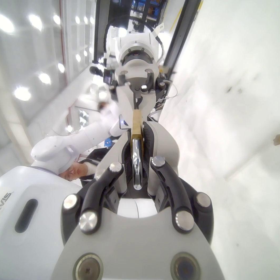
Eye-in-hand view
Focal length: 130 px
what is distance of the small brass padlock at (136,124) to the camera About 4.4 inches.
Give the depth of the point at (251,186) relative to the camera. I'd say 6.3 inches.
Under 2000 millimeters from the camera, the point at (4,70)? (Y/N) N
